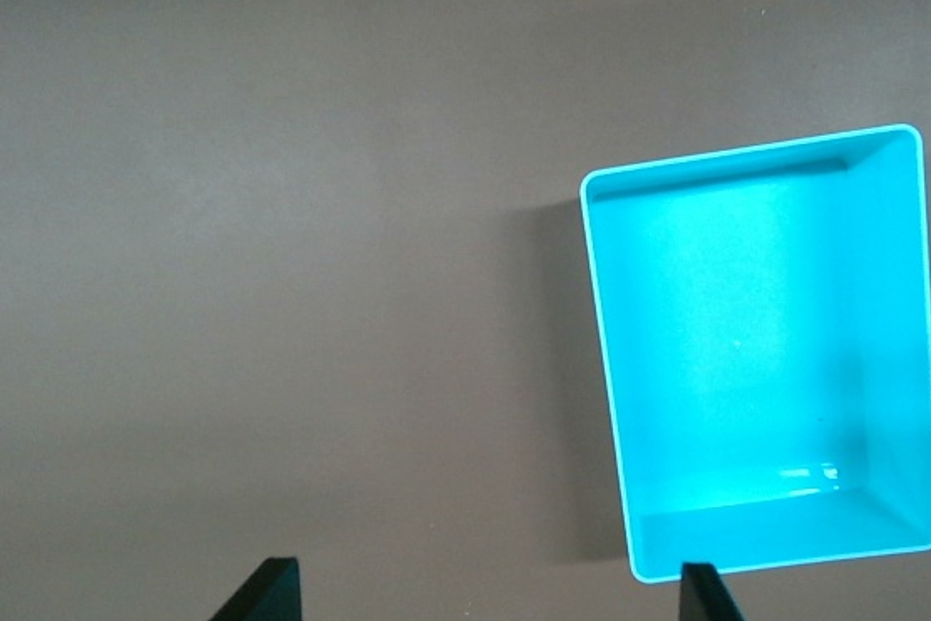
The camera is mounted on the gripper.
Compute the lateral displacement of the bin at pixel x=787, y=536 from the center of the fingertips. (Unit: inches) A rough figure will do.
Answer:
right: 9
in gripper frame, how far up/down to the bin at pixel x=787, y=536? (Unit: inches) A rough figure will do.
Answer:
down: 6
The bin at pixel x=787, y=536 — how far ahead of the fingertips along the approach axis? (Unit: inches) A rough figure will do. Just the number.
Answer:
14
